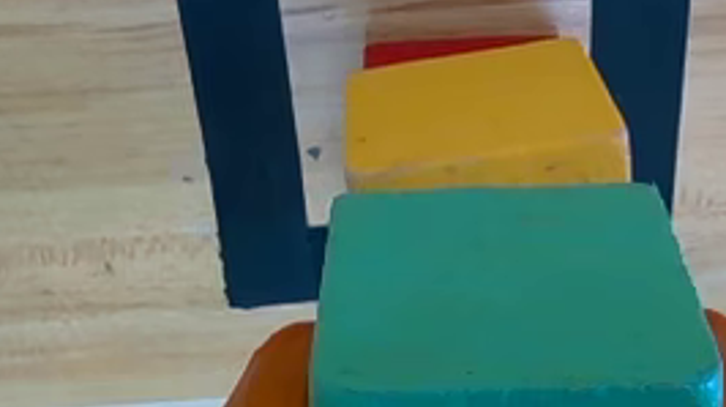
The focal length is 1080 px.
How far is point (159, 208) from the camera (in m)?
0.236
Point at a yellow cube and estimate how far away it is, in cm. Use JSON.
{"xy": [517, 116], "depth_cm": 15.4}
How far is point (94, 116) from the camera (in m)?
0.223
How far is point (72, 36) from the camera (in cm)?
21.3
